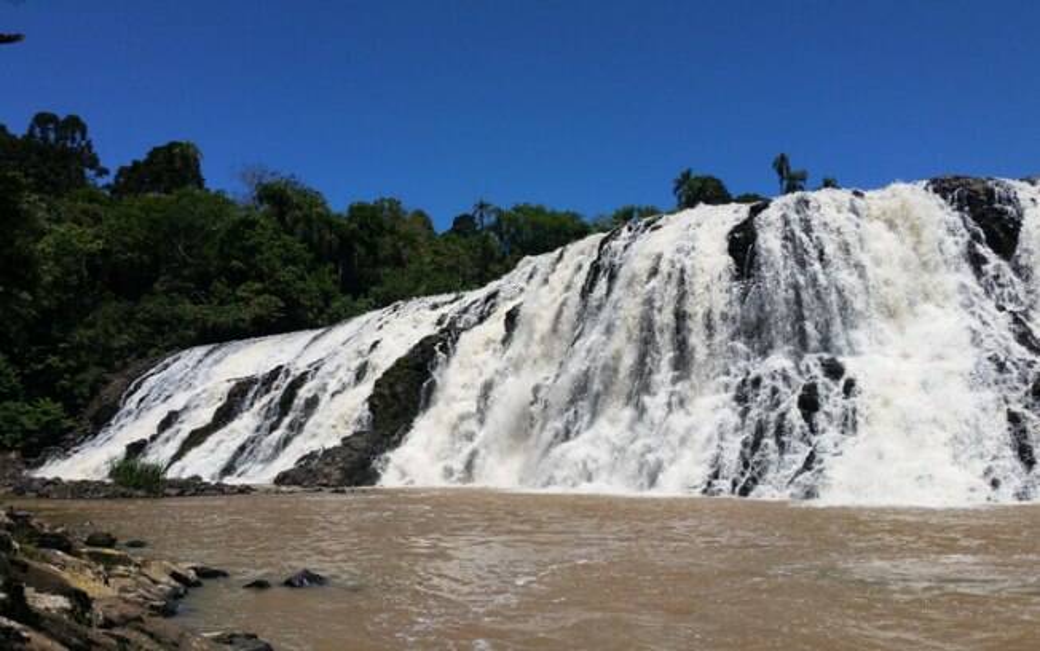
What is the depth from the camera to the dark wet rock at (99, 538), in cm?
1051.6
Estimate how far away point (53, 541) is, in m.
8.750
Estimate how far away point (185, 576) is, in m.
9.270
